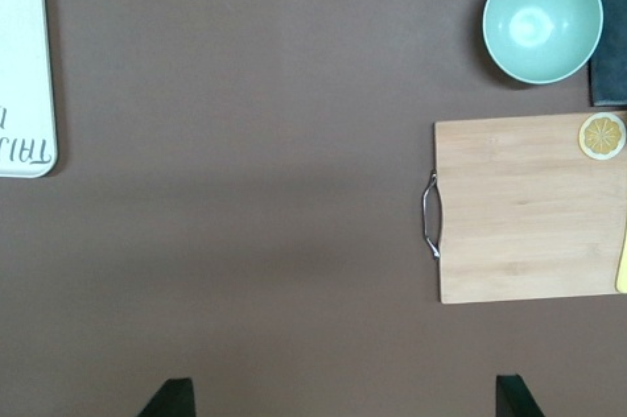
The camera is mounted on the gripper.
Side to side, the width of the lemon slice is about 5.9 cm.
